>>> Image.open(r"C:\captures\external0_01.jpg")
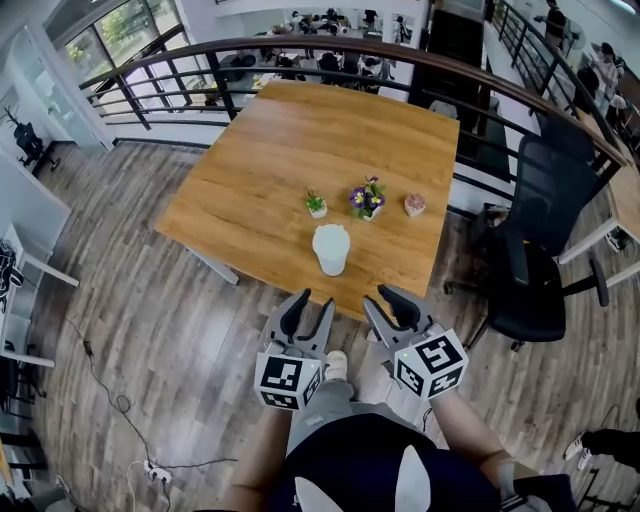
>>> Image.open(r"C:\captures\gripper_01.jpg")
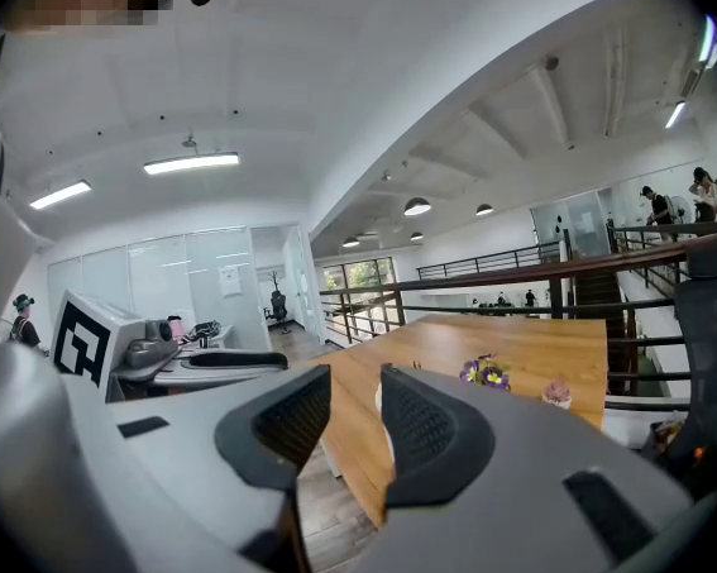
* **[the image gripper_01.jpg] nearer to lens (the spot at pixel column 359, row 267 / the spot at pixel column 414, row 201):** spot at pixel column 414, row 201
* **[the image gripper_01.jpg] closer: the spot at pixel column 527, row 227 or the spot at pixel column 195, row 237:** spot at pixel column 195, row 237
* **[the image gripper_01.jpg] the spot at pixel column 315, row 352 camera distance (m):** 3.08
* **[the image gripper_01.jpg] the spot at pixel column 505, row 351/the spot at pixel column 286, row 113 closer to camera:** spot at pixel column 505, row 351
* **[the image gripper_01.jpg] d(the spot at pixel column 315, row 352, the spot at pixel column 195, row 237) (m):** 2.73
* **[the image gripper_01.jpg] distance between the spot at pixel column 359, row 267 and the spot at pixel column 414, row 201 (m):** 3.20
